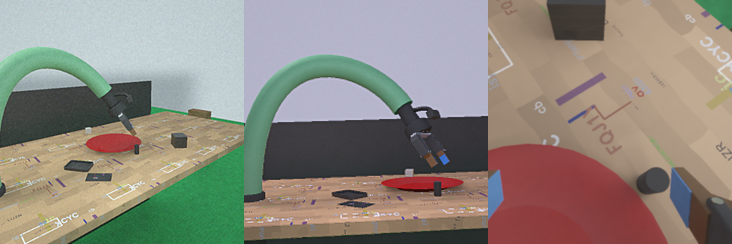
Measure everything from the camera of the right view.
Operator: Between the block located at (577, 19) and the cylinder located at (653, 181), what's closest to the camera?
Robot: The cylinder, I think.
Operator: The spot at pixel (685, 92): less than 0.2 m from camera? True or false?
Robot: False
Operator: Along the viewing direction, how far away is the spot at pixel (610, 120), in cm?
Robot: About 23.3 cm.
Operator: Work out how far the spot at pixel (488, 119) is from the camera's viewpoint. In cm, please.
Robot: It's about 22.3 cm away.
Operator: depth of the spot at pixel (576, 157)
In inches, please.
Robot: It's about 7.8 in away.
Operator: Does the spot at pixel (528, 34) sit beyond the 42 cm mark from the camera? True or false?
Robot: False
